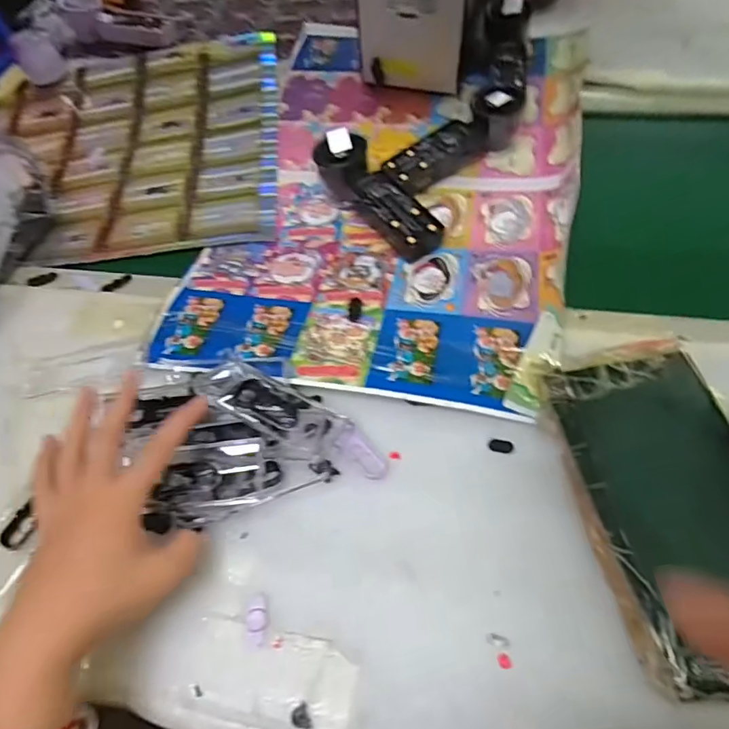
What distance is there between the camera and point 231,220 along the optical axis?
0.568m

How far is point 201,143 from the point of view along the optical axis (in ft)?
2.176

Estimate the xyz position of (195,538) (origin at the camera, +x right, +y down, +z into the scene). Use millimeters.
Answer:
(-108, 111, 333)

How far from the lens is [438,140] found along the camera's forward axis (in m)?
0.564

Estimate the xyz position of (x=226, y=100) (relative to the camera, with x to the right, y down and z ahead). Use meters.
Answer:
(-0.186, -0.355, 0.702)

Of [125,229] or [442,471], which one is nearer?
[442,471]

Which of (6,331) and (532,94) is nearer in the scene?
(6,331)

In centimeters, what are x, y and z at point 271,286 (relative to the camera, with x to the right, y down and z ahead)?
(-8.9, -7.5, 49.9)

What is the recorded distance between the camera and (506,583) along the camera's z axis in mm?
332

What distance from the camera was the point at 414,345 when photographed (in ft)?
1.418

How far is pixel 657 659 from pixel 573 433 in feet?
0.445

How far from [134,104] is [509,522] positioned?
723 millimetres

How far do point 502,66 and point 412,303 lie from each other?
0.356m

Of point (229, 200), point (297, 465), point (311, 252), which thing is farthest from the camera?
point (229, 200)

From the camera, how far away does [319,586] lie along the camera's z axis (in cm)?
33.4

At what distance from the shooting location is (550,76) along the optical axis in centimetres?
64.4

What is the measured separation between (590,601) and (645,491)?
0.077 metres

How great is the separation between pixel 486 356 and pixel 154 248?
1.206 feet

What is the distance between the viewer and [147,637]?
1.055ft

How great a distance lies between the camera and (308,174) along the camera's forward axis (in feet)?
2.004

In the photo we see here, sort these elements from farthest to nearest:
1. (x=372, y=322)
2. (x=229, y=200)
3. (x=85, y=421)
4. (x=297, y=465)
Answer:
1. (x=229, y=200)
2. (x=372, y=322)
3. (x=297, y=465)
4. (x=85, y=421)

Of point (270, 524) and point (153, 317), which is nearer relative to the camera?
point (270, 524)

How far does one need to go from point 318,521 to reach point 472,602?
0.365ft
